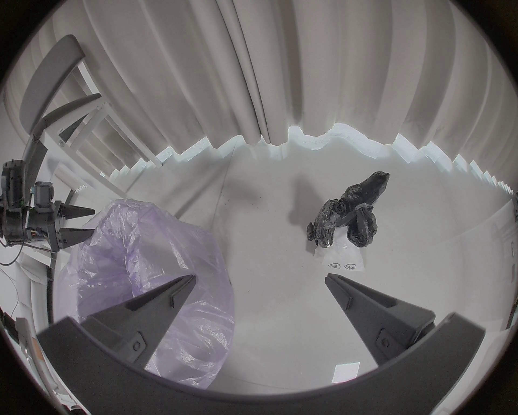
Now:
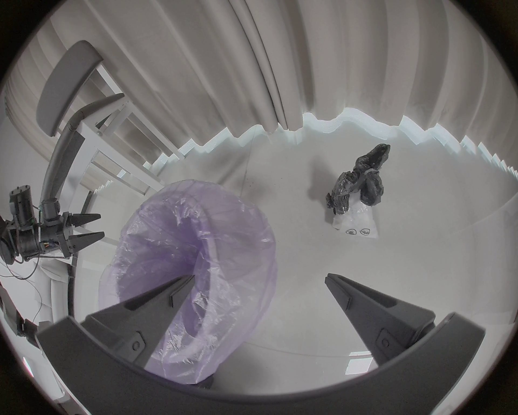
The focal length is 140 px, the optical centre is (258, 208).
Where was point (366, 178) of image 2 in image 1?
[357, 214]
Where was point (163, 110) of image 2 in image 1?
[143, 113]
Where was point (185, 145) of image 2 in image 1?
[163, 152]
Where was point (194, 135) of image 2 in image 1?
[171, 143]
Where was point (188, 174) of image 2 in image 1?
[163, 185]
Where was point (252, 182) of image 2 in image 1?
[228, 201]
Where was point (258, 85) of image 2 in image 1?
[240, 92]
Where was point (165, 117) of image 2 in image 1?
[144, 120]
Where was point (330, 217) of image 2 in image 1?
[312, 248]
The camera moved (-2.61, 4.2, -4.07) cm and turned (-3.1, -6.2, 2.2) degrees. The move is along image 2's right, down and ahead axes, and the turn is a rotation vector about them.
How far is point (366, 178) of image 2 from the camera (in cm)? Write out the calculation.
In image 1: (357, 214)
Lens distortion: too large to triangulate
Depth by eye ≈ 18.0 cm
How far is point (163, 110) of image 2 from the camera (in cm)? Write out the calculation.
In image 1: (143, 113)
Lens distortion: too large to triangulate
Depth by eye ≈ 50.1 cm
